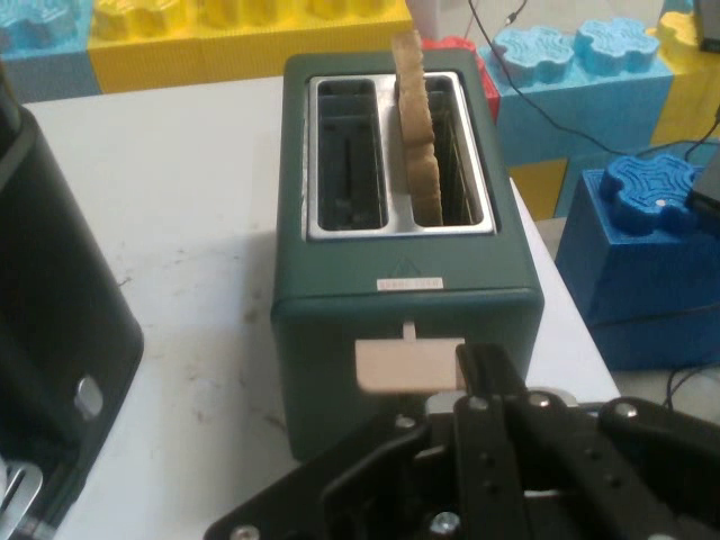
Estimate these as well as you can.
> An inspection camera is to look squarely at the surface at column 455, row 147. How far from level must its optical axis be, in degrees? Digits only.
7
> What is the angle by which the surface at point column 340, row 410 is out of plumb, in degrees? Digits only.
1
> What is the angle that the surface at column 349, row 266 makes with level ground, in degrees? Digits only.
1
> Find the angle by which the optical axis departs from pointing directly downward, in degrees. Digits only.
42
